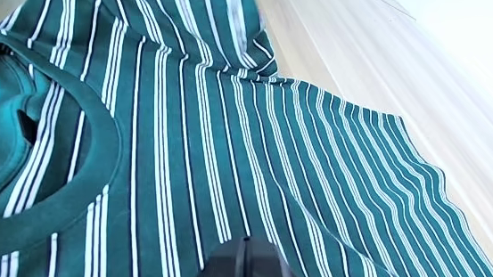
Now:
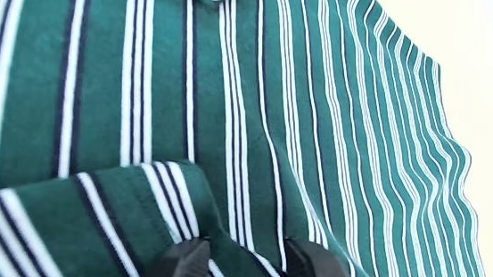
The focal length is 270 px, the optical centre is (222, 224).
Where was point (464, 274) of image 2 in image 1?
[460, 255]
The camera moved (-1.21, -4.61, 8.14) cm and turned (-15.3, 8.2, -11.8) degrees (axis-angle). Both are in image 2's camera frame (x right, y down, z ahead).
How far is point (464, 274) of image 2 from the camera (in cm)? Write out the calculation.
In image 1: (460, 255)
Lens distortion: small
Corrected for the turn = (460, 255) rotated by (15.3, -8.2, 11.8) degrees = (393, 222)
Disparity in x = 393 − 464 = -71 px
Pixels from centre = 393 − 222 = 171 px
Depth = (focal length × move right − pixels from centre × move ahead) ÷ disparity = (270 × (-1.21) − 171 × 8.14) ÷ (-71) = (-326.7 − 1391.94) ÷ (-71) = -1718.64 ÷ (-71) = 24.2 cm
